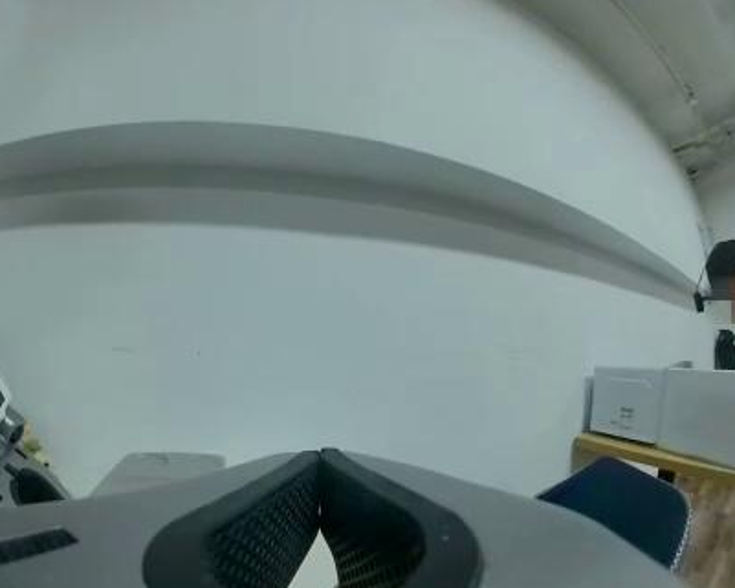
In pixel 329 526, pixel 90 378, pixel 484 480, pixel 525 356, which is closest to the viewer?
pixel 329 526

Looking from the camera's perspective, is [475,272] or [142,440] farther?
[475,272]

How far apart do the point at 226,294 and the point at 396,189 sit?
0.499 metres

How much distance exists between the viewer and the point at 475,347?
732mm

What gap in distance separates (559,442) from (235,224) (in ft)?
3.990

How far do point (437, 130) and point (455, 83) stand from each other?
0.784 feet

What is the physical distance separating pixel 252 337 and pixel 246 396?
125 mm

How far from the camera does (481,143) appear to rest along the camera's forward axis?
650 millimetres

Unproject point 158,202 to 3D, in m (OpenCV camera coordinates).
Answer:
(-0.461, -0.218, 0.503)

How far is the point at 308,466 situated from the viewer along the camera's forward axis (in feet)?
0.301

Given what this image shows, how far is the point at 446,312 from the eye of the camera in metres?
0.713

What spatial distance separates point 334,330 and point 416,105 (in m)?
0.564

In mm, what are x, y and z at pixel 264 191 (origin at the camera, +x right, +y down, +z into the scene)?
(-231, -243, 595)

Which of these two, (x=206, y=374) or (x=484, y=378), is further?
(x=484, y=378)

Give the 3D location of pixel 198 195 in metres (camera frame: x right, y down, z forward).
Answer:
(-0.373, -0.233, 0.539)

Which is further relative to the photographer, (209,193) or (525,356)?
(525,356)

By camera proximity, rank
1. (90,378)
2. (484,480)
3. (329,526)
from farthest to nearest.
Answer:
(484,480), (90,378), (329,526)

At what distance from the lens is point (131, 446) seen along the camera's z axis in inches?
15.74

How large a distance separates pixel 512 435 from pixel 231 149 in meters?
1.054

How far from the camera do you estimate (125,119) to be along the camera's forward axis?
1.197 ft

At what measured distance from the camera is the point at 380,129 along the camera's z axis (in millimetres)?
545

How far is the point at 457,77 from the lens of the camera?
27.09 inches

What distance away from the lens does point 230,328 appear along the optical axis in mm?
522
